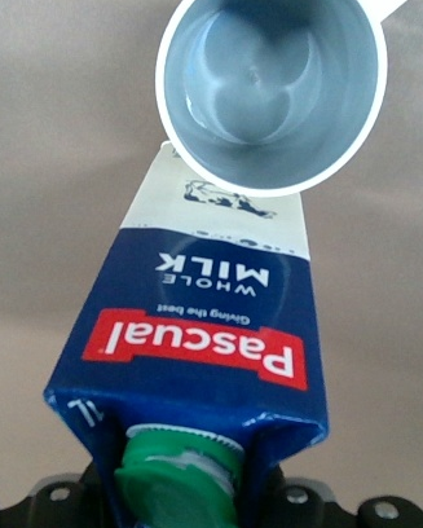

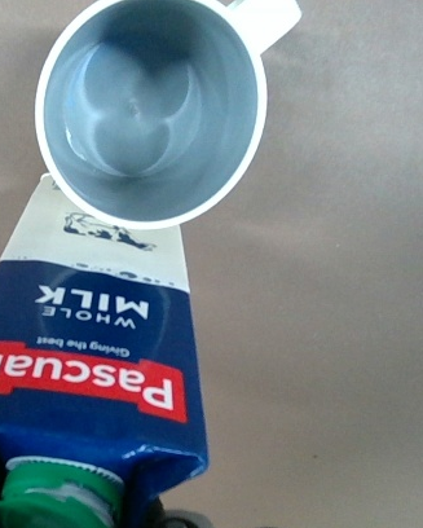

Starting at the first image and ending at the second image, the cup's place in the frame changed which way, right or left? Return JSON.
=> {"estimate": "left"}
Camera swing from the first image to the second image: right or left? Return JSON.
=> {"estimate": "right"}
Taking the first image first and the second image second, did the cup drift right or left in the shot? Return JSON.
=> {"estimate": "left"}
